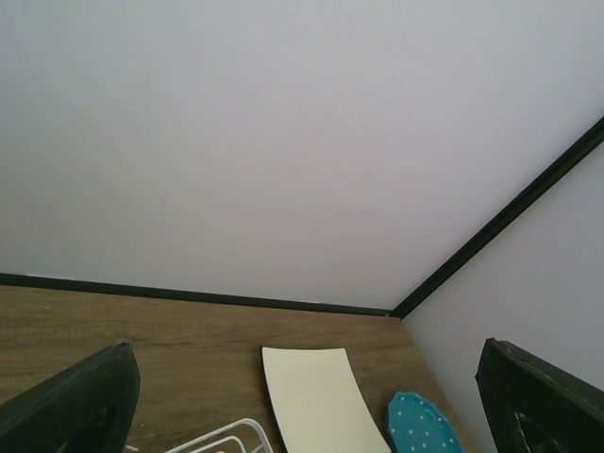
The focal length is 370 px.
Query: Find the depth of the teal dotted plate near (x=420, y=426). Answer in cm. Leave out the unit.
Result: 75
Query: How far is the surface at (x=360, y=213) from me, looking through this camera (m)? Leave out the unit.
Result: 0.73
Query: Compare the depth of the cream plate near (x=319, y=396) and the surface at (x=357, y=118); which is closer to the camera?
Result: surface at (x=357, y=118)
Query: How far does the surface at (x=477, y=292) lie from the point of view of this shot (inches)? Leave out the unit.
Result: 37
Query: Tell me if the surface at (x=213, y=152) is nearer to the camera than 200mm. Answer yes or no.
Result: No.
